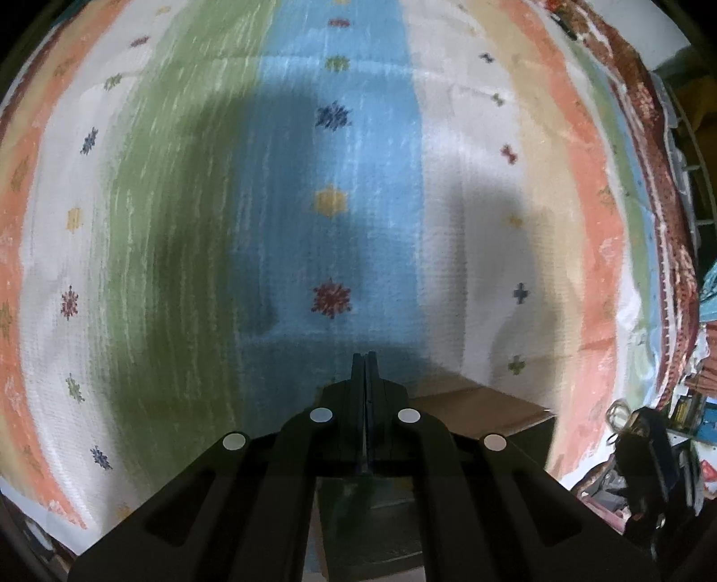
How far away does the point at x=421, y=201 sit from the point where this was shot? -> Close to 6.5 inches.
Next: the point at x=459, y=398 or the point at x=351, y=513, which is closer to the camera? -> The point at x=351, y=513, I think.
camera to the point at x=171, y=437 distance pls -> I'd say 4.8 inches.
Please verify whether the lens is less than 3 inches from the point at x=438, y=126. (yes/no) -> No.
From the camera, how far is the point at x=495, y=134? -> 7.0 inches from the camera.
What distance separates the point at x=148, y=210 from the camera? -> It's about 4.7 inches away.
